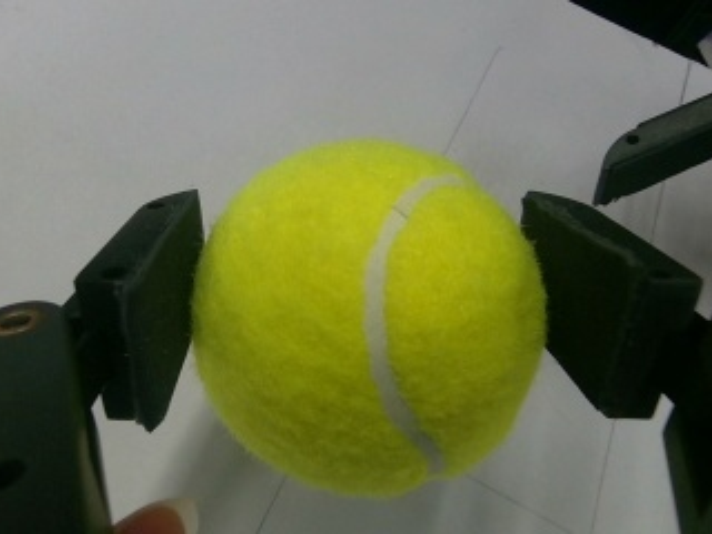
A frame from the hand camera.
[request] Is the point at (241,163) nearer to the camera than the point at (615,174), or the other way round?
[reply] The point at (615,174).
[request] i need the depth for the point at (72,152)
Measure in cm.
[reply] Roughly 16 centimeters.
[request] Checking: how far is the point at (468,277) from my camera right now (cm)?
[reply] The depth is 6 centimeters.
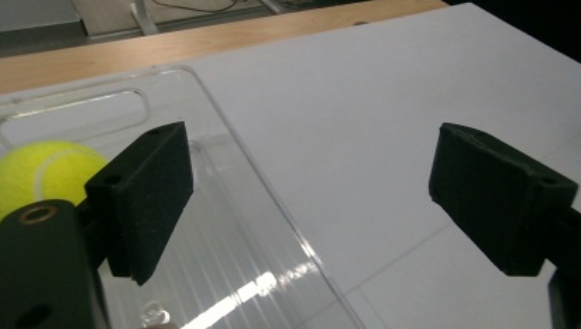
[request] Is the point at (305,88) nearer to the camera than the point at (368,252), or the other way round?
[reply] The point at (368,252).
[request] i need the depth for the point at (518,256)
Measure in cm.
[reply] Roughly 7 centimeters.
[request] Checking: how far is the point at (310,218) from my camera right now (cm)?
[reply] The depth is 24 centimeters.
